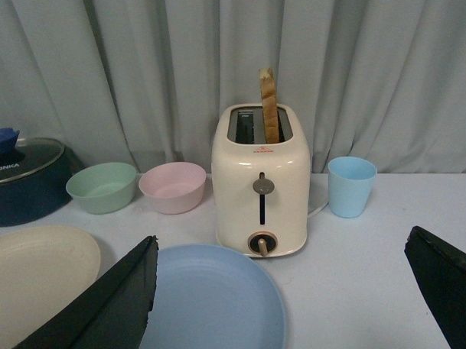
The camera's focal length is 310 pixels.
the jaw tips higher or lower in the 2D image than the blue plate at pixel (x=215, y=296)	higher
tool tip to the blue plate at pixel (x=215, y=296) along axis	17.2 cm
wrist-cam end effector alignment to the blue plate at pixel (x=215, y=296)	4.6 cm to the left, 25.7 cm down
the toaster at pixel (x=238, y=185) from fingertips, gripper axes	1.7 cm to the left, 13.2 cm down, 23.4 cm forward
